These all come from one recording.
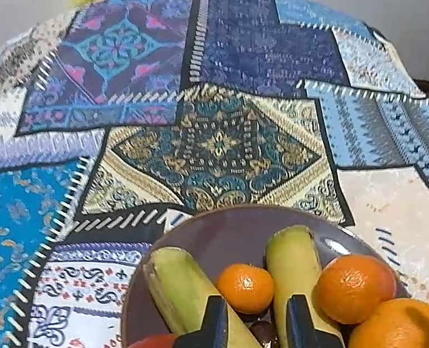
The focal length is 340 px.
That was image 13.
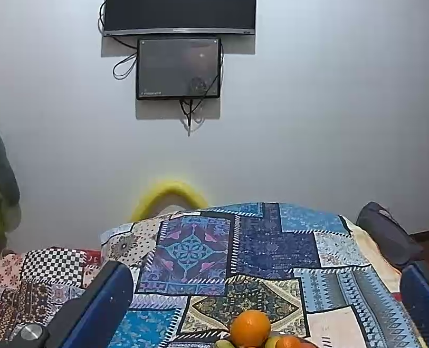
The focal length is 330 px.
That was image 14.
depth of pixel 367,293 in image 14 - 0.572 m
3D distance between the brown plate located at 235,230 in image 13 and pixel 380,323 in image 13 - 0.122 m
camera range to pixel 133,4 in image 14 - 1.338 m
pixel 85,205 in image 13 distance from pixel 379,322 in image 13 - 0.238 m
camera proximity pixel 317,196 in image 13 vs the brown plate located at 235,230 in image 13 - the brown plate located at 235,230 in image 13
